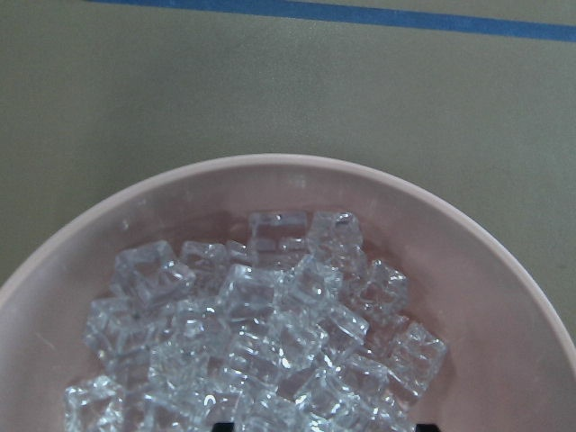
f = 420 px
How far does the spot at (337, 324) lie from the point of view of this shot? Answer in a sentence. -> From where the picture was taken, the spot at (337, 324) is about 17.7 cm away.
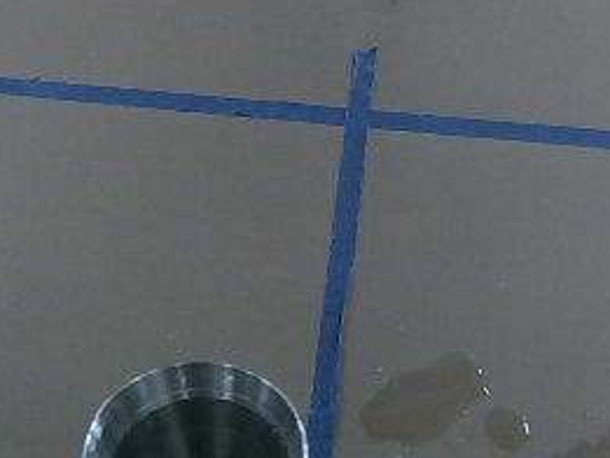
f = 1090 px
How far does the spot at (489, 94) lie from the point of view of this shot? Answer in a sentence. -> From where the picture was taken, the spot at (489, 94) is about 45.6 cm away.
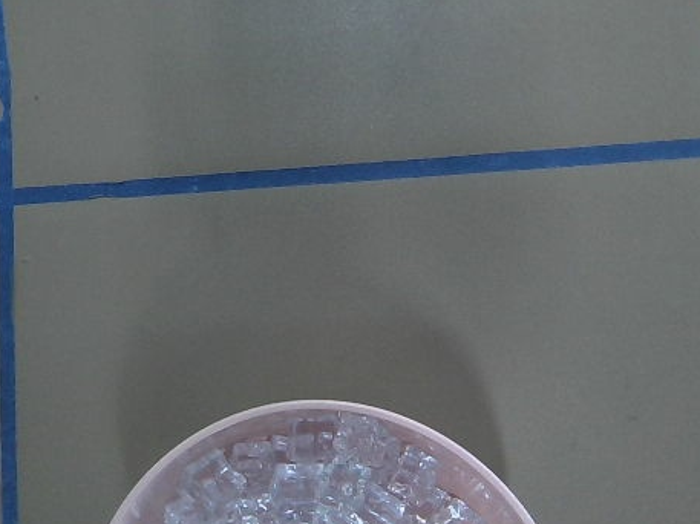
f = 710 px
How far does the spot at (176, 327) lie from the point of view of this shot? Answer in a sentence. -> From where the picture was taken, the spot at (176, 327) is about 39.7 cm away.
